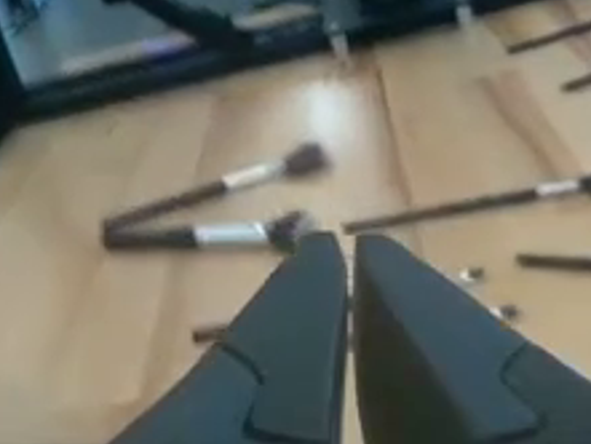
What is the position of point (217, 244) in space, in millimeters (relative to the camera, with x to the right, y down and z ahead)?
(-45, 12, 501)

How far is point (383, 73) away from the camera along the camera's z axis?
2.181ft

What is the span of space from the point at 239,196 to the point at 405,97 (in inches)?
5.87

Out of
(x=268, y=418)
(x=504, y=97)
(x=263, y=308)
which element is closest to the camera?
(x=268, y=418)

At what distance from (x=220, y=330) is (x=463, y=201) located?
14.5 cm

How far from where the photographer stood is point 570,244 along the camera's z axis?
41.5 cm

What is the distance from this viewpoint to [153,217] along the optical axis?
55.1 centimetres

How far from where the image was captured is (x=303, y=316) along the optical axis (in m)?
0.08

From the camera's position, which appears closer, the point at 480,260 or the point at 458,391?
the point at 458,391

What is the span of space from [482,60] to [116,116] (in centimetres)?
31.0

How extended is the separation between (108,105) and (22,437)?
1.380 feet

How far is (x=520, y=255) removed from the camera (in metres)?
0.41

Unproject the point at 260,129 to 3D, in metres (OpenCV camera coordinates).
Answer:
(-0.026, -0.068, 0.633)

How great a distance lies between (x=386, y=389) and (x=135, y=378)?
13.39 inches

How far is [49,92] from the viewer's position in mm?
785

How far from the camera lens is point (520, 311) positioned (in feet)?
1.26

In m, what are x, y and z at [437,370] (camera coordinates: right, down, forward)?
(0.012, 0.012, 0.074)

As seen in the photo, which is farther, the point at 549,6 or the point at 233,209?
the point at 549,6

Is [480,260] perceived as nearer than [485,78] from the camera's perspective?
Yes

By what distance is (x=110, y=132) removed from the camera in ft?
2.33

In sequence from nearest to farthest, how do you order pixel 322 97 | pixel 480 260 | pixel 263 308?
pixel 263 308
pixel 480 260
pixel 322 97

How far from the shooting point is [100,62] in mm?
824

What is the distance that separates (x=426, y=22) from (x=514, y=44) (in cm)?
9.7
